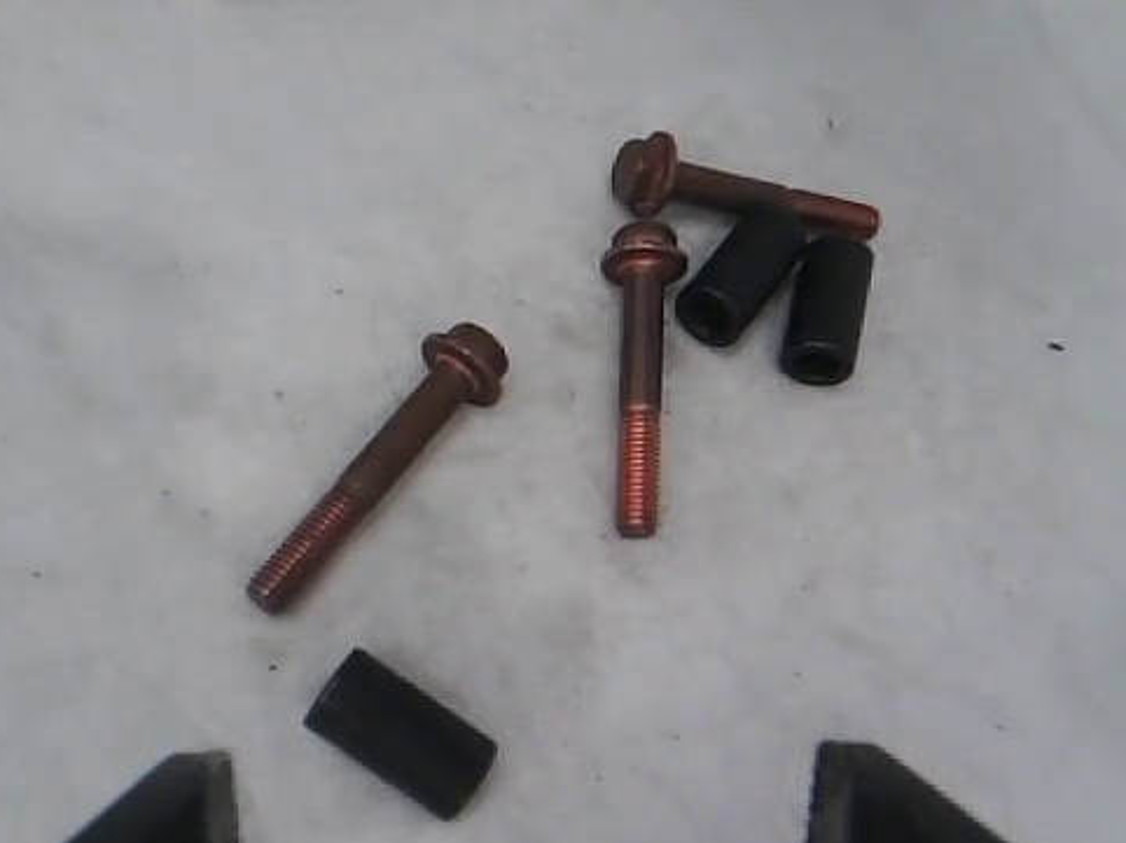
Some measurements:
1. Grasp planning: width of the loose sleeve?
~0.7 inches.
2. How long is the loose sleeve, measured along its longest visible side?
~1.3 inches.
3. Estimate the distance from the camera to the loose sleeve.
~8.3 inches.
